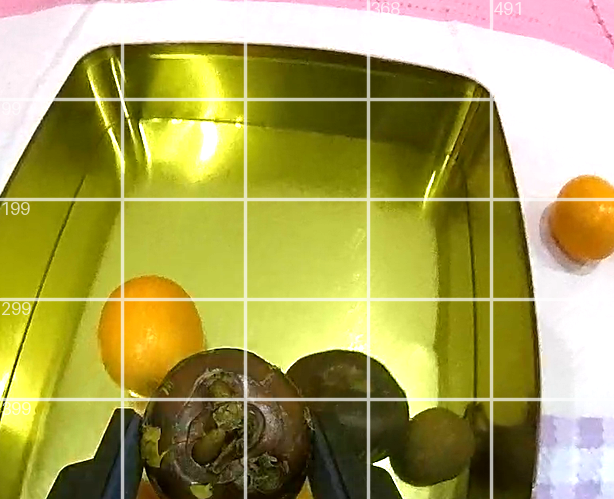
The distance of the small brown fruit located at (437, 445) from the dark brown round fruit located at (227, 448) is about 2.9 in.
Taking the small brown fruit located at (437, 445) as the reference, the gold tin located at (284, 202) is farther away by 2.6 in.
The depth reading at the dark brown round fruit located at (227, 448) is 3.7 in.
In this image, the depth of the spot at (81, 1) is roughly 11.5 in.
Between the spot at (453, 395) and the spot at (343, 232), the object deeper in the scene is the spot at (343, 232).
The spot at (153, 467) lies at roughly 3.8 in from the camera.
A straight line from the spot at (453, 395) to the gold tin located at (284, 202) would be 4.1 in long.
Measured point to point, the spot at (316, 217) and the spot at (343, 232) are 0.5 in apart.
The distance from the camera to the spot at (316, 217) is 8.0 in.
